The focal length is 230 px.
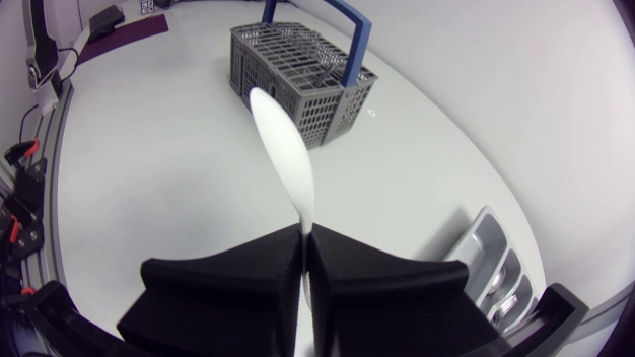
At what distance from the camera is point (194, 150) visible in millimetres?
304

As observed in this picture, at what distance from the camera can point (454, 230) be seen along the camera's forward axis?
0.344 meters

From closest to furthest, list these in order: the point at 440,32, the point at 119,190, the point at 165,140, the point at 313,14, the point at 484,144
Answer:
the point at 119,190 < the point at 165,140 < the point at 440,32 < the point at 484,144 < the point at 313,14

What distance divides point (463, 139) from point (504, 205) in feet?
0.683

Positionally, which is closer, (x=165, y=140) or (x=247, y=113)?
(x=165, y=140)

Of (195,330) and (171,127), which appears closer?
(195,330)

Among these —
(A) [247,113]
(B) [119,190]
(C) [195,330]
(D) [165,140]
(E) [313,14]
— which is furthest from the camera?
(E) [313,14]

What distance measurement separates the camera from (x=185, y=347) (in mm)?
26

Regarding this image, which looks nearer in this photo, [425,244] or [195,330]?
[195,330]

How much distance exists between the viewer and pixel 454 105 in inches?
21.64

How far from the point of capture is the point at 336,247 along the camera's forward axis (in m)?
0.070

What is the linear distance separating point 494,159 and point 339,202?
0.512m

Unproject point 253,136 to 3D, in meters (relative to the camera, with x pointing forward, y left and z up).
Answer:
(0.346, 0.100, 0.065)

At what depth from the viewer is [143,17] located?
54.4 cm

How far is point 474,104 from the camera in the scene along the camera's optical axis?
50.0 cm

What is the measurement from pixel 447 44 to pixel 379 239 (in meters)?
0.549

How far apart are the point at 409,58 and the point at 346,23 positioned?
0.282 meters

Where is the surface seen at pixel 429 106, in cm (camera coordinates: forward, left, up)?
(55.9, -31.0, 19.2)

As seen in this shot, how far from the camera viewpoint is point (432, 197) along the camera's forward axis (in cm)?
37.3

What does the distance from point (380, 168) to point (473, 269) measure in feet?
0.805

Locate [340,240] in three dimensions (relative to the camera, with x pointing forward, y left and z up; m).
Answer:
(0.077, -0.008, -0.021)

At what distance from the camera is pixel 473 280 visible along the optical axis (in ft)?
0.927

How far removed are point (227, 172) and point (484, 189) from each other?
52.9 centimetres
